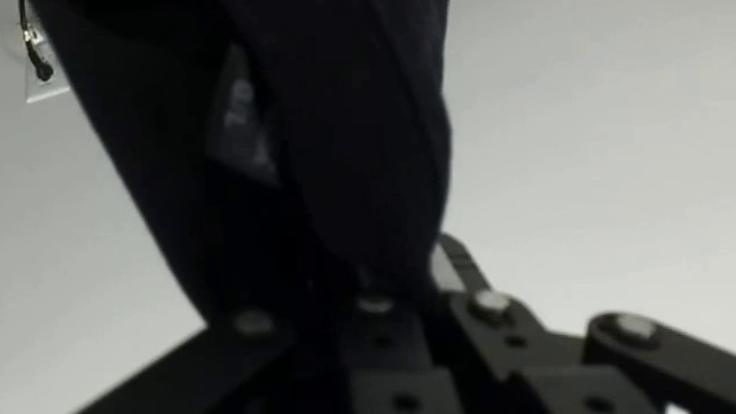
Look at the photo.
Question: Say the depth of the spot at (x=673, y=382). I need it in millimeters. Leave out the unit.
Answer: 122

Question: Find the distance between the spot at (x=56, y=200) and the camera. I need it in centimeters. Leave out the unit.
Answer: 110.5

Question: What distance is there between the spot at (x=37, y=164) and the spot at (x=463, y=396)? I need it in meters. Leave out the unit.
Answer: 1.134

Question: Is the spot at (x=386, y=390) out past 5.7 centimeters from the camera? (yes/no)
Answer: Yes.

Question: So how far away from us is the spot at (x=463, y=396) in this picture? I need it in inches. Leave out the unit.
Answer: 5.0

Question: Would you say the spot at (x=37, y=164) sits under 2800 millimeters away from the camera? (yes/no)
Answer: Yes.

